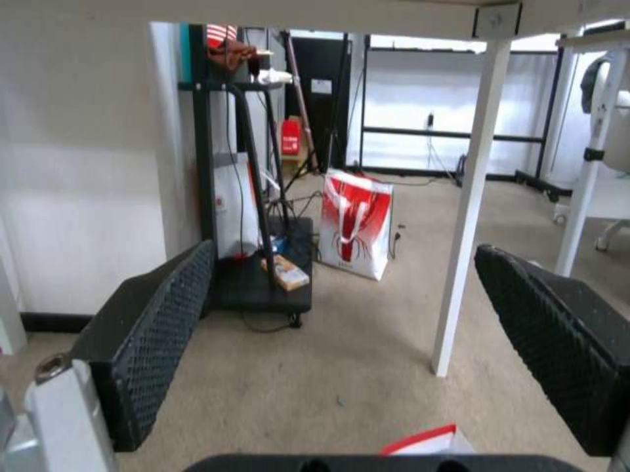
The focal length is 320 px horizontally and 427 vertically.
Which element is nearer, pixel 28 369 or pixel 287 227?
pixel 28 369

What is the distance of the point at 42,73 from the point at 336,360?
932mm

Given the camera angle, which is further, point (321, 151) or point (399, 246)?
point (321, 151)

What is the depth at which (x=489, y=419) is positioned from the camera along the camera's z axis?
0.78 m

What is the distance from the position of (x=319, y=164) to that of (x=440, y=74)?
1.15 meters

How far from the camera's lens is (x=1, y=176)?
32.48 inches

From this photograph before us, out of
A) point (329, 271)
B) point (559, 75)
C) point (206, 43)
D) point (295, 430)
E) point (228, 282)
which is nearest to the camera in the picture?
point (295, 430)

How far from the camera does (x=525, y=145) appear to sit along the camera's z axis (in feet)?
9.13

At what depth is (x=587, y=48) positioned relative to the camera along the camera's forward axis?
1.15 m

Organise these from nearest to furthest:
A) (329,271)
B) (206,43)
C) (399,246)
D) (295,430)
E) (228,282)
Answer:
(295,430) < (206,43) < (228,282) < (329,271) < (399,246)

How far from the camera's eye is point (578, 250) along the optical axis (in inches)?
66.21

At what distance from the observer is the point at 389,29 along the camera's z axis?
630mm

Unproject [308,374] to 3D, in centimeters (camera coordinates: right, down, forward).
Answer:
(-2.3, 28.5, 87.8)

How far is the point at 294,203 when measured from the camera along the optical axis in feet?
6.67

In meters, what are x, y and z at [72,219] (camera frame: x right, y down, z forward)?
(-0.667, -0.035, 0.861)

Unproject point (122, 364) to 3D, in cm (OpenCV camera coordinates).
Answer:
(-4.0, 2.0, 6.4)

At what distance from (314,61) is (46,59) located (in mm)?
2027

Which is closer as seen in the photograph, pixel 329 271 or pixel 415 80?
pixel 329 271

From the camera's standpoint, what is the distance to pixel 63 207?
85.1cm

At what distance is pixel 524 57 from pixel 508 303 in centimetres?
317.6

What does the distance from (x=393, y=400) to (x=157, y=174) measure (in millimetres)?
756

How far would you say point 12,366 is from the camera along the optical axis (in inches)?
33.04

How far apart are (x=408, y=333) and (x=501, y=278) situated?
3.275 ft
